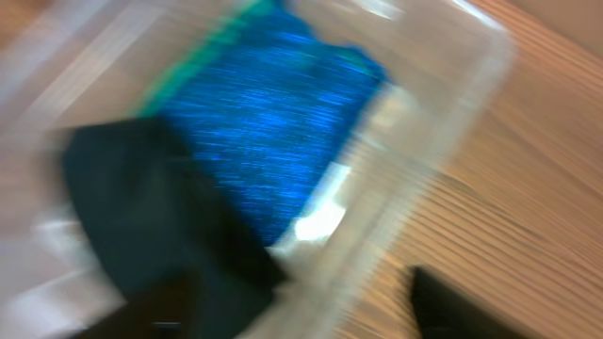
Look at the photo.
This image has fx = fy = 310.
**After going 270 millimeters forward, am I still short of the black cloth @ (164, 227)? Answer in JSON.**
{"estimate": false}

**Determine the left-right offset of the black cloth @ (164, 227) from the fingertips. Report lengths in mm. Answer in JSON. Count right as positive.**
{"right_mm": -114}

